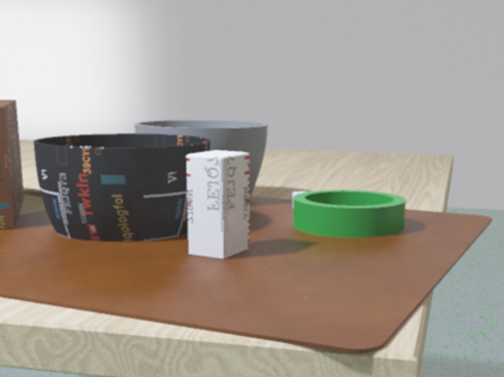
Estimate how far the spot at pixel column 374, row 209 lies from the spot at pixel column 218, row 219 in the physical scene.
138 millimetres.

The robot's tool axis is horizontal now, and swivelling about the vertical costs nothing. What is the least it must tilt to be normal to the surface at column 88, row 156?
0°.

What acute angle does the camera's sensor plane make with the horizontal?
81°.

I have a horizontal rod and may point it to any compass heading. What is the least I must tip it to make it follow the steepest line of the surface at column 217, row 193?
90°.

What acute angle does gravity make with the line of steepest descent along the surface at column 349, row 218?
0°.

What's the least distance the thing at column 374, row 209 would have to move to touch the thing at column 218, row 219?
72 millimetres.

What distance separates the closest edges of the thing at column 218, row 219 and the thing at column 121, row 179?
34 millimetres.

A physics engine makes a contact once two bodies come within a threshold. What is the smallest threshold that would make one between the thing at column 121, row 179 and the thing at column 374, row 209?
71 millimetres.

